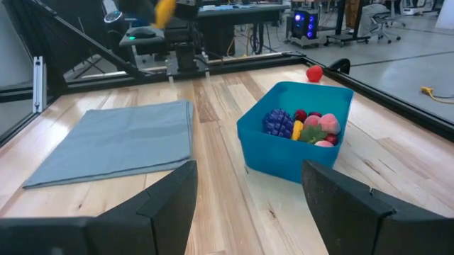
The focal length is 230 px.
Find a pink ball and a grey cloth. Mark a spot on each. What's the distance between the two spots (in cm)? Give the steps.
Pink ball: pixel (328, 121), depth ≈ 33.8 cm
Grey cloth: pixel (130, 141), depth ≈ 39.8 cm
Gap in the image plane ≈ 32.1 cm
Depth gap = 39.8 − 33.8 = 6.0 cm
Total distance = √(gap in the image plane² + depth gap²) = √(32.1² + 6.0²) = 32.7 cm
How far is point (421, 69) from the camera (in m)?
3.05
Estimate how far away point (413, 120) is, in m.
0.40
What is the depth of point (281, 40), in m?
4.78
